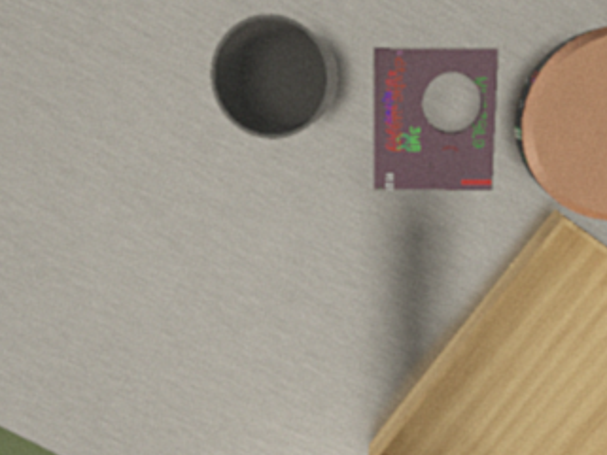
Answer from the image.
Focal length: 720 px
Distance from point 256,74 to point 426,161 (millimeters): 92mm
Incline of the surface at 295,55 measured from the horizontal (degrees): 0°
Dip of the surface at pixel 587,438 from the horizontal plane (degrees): 0°
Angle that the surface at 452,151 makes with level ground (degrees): 0°
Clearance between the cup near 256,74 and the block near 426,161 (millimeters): 17mm
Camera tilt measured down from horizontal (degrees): 75°
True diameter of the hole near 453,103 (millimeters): 28mm
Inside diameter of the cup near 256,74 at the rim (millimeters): 48mm
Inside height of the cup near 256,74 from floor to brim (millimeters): 41mm
